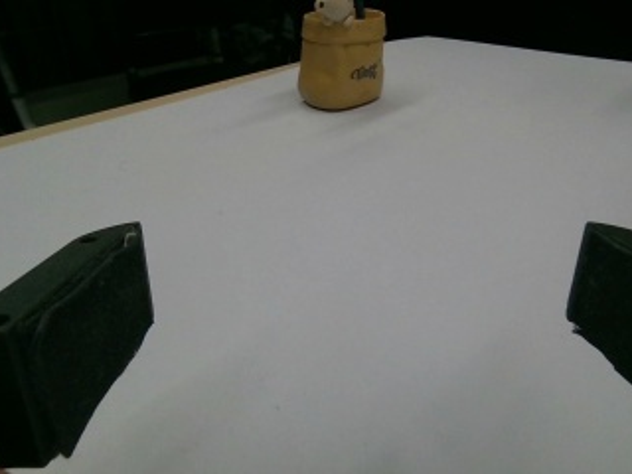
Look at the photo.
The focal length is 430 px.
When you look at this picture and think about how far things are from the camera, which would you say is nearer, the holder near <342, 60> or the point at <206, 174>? the point at <206, 174>
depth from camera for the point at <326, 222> 24.8 cm
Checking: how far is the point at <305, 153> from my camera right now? 33.0 cm
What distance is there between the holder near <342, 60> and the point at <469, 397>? 31.5 cm
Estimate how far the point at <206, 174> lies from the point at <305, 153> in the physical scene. 7.6 cm
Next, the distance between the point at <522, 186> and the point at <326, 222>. 13.2 cm
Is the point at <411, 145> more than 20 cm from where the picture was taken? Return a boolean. true
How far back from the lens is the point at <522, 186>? 27.3 cm
